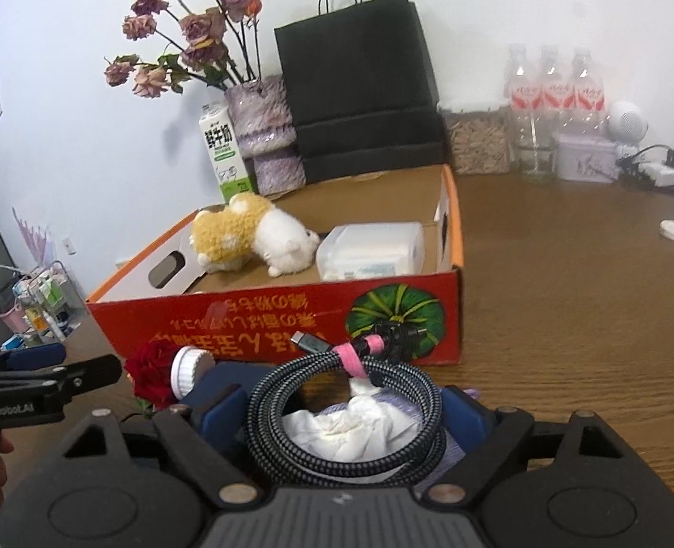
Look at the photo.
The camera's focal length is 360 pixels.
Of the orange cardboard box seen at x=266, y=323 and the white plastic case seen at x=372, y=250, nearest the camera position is the orange cardboard box.
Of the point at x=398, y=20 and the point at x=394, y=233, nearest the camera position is the point at x=394, y=233.
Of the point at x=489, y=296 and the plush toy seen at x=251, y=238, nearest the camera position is the point at x=489, y=296.
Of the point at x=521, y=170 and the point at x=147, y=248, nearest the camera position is the point at x=147, y=248.
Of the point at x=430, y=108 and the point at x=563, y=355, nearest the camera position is the point at x=563, y=355.
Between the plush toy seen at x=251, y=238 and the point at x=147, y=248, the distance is 12.9 cm.
